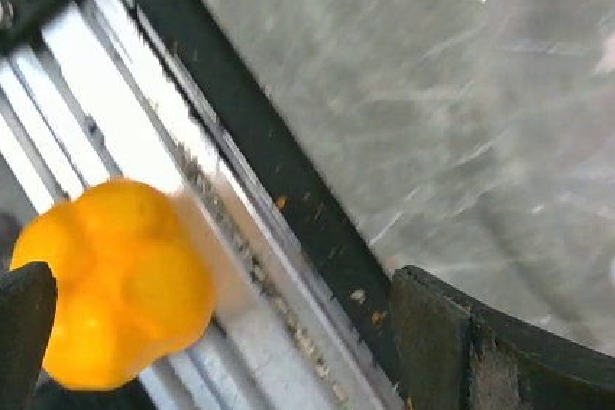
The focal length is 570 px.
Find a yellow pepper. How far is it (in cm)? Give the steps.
Location: (135, 283)
Opposite edges: (63, 203), (151, 363)
Span in pixels = √((151 − 63)² + (363 − 203)²) = 183 px
True span ≈ 6.5 cm
Distance = focal length × true span ÷ span in pixels = 570 × 6.5 ÷ 183 = 20.2 cm
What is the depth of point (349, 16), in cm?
22.4
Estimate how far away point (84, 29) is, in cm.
25.4
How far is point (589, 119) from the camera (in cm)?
20.4
